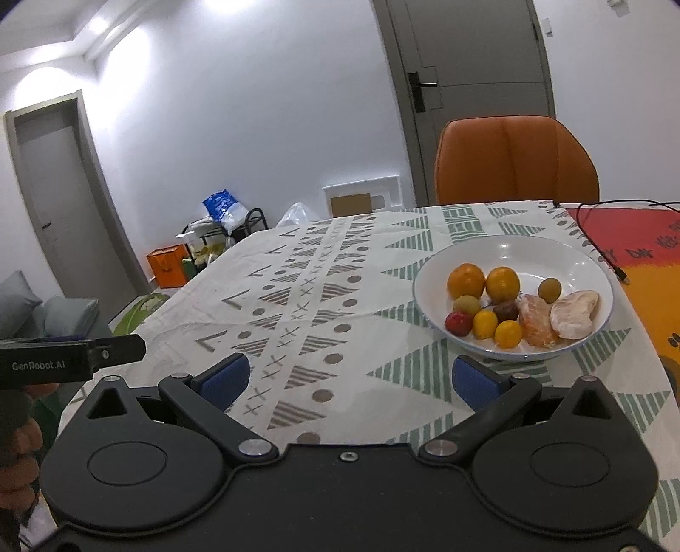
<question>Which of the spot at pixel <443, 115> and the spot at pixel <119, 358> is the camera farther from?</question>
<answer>the spot at pixel <443, 115></answer>
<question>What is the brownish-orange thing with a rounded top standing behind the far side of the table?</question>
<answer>It is the back of a chair.</answer>
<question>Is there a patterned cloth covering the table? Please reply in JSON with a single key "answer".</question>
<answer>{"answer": "yes"}</answer>
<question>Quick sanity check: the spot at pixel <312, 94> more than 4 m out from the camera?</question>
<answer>no</answer>
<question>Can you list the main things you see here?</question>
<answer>Table, tablecloth, dish of fruit, chair, doors, gripper</answer>
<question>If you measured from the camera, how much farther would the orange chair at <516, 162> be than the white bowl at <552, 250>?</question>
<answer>approximately 0.43 m</answer>
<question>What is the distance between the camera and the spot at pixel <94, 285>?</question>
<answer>approximately 2.06 m</answer>
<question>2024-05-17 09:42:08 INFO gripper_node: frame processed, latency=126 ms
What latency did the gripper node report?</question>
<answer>126 ms</answer>
